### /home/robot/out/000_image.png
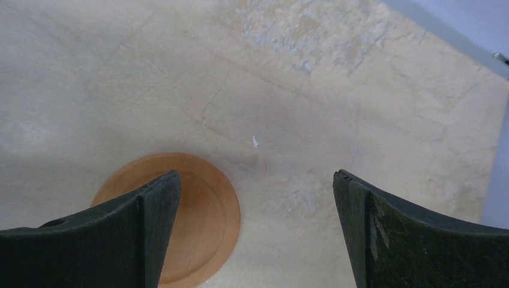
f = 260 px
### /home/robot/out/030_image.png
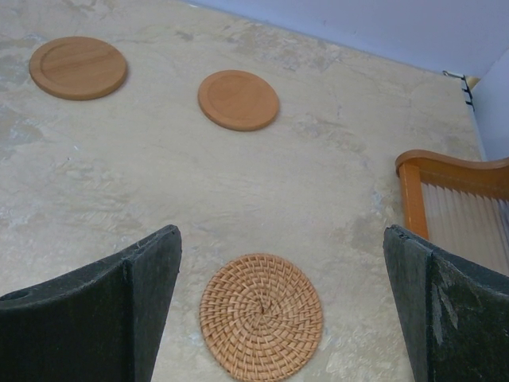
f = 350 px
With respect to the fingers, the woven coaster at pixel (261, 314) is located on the left.
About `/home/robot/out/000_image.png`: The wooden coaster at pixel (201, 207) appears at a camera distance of 168 mm.
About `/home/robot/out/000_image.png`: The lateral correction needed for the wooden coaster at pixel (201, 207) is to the left.
